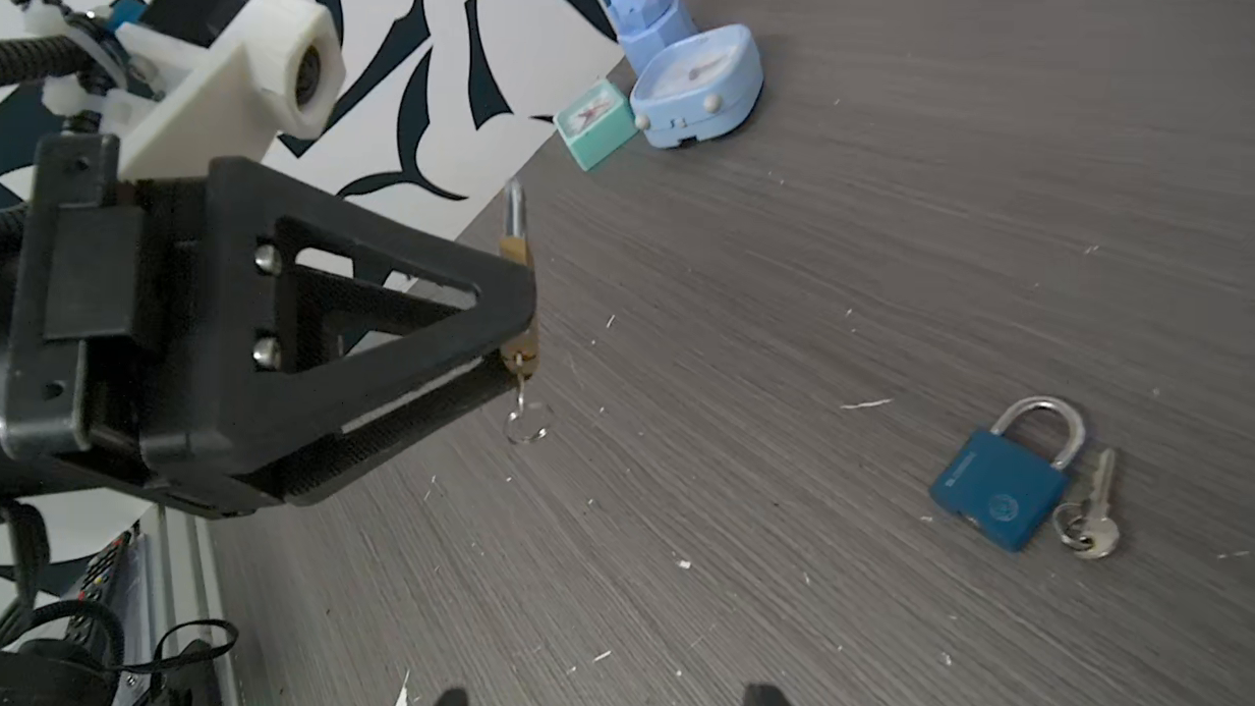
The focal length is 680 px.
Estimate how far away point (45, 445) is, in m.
0.126
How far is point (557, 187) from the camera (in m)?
0.607
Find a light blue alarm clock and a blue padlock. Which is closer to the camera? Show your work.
Light blue alarm clock: pixel (698, 87), depth ≈ 49.3 cm
Blue padlock: pixel (996, 486), depth ≈ 27.5 cm
Compare the depths: 27.5 < 49.3
Answer: blue padlock
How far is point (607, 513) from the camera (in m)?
0.381
